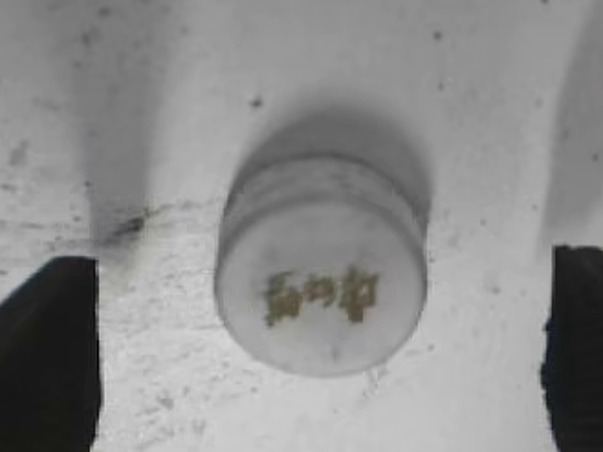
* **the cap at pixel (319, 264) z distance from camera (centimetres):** 12
